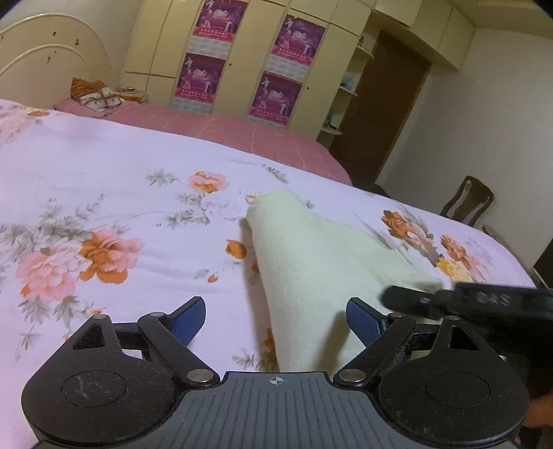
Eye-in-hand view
[request] Hey, which is nearer the camera, the surface at (x=252, y=308) or the surface at (x=247, y=242)?
[reply] The surface at (x=252, y=308)
[request] Hey, which is nearer the camera, the surface at (x=232, y=62) or the bed at (x=103, y=179)?
[reply] The bed at (x=103, y=179)
[request] Hey, which is nearer the camera, the surface at (x=232, y=325) or the surface at (x=228, y=200)?
[reply] The surface at (x=232, y=325)
[request] Hey, which is nearer the camera, the surface at (x=82, y=112) or the surface at (x=58, y=197)?
[reply] The surface at (x=58, y=197)
[request] Next, the distance between the surface at (x=82, y=112) and the bed at (x=103, y=179). Roughly is fine. Say it as you would aloud.
[reply] One hundred forty-five centimetres
